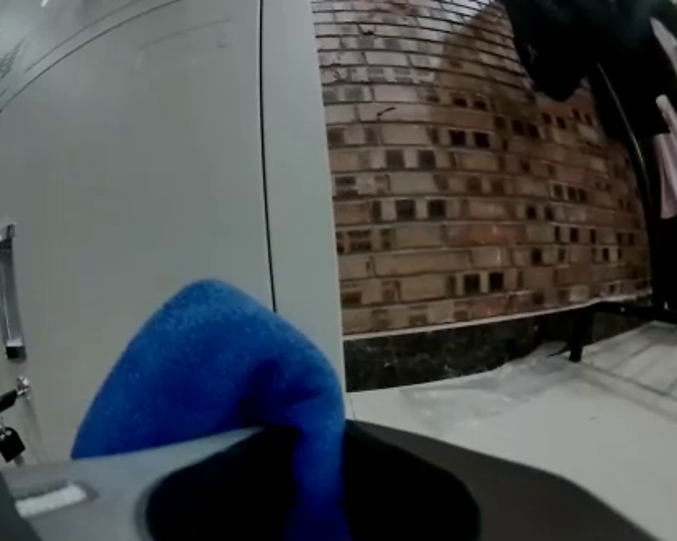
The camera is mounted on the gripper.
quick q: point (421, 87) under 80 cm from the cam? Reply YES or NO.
YES
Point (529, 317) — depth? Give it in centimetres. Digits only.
58.8
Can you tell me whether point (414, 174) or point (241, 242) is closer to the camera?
point (241, 242)
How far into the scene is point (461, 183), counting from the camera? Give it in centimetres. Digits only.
58.2
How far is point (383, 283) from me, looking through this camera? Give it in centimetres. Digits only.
55.9
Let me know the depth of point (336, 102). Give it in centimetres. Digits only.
56.0
